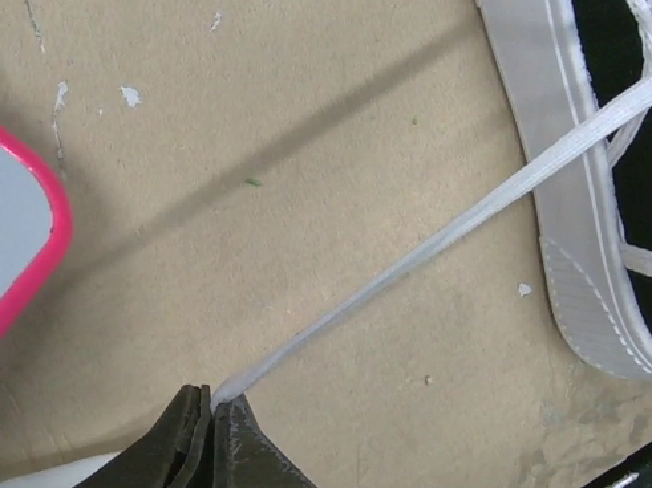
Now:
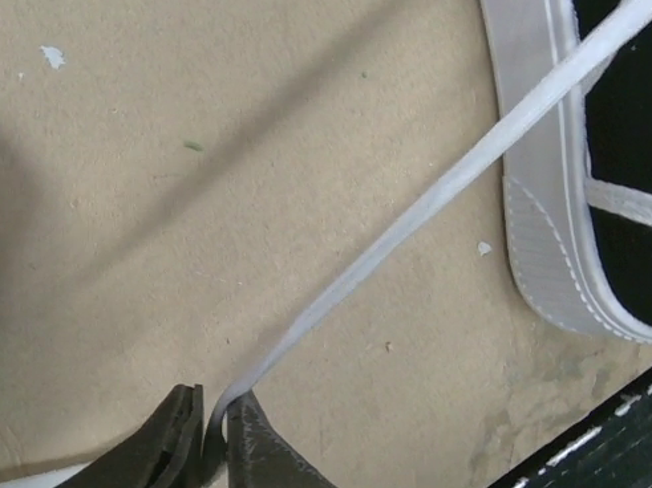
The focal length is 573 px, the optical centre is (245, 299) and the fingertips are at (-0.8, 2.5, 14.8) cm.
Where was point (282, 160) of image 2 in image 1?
[333, 197]
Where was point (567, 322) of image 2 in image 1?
[605, 364]
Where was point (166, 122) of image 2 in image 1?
[229, 159]
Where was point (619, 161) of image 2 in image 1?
[651, 228]
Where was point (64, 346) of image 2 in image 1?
[121, 362]
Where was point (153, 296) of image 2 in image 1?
[206, 319]
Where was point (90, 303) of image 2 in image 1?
[148, 322]
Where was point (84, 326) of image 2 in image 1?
[140, 345]
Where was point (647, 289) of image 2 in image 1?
out of view
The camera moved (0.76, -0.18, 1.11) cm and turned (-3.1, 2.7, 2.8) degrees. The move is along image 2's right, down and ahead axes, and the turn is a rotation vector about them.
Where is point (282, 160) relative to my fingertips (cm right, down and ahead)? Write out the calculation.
In image 1: (333, 197)
Lens distortion: small
With the camera's turn undone = (333, 197) rotated by (3.1, -2.7, -2.8) degrees = (301, 162)
Parallax in x = 301 - 282 = 19 px
Pixels from centre = 301 - 245 = 56 px
Depth = (focal length · move right - pixels from centre · move ahead) / parallax = (573 · 0.76 - 56 · 1.11) / 19 = (435.48 - 62.16) / 19 = 373.32 / 19 = 19.6 cm
Right of the camera = (x - centre x) · depth / focal length = (282 - 245) · 19.6 / 573 = 1.3 cm
Down from the camera = (y - centre y) · depth / focal length = (160 - 299) · 19.6 / 573 = -4.8 cm
From the fingertips = (right, down, depth) - fingertips = (1.3, -4.8, 19.6) - (-0.8, 2.5, 14.8) = (2.1, -7.3, 4.8) cm
Would closing now pinch that exact spot? no
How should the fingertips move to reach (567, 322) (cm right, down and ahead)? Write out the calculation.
In image 1: (605, 364)
Lens distortion: small
With the camera's turn undone = (605, 364) rotated by (3.1, -2.7, -2.8) degrees = (569, 315)
Parallax in y = 315 - 322 = -7 px, too small to triangulate
Depth ≈ 21.0 cm
Right of the camera = (x - centre x) · depth / focal length = (567 - 245) · 21.0 / 573 = 11.8 cm
Down from the camera = (y - centre y) · depth / focal length = (322 - 299) · 21.0 / 573 = 0.8 cm
From the fingertips = (right, down, depth) - fingertips = (11.8, 0.8, 21.0) - (-0.8, 2.5, 14.8) = (12.6, -1.7, 6.2) cm
Would closing now pinch that exact spot? no
